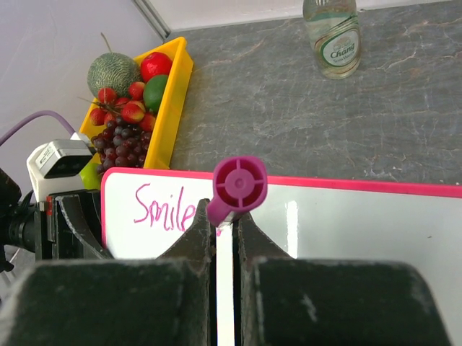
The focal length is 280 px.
The magenta-capped marker measures 17 millimetres across.
The vector from the whiteboard seen at (408,223) to the magenta-capped marker seen at (240,176) has a length of 110 millimetres.
Looking at the whiteboard seen at (408,223) and the magenta-capped marker, what sits nearer the lens is the magenta-capped marker.
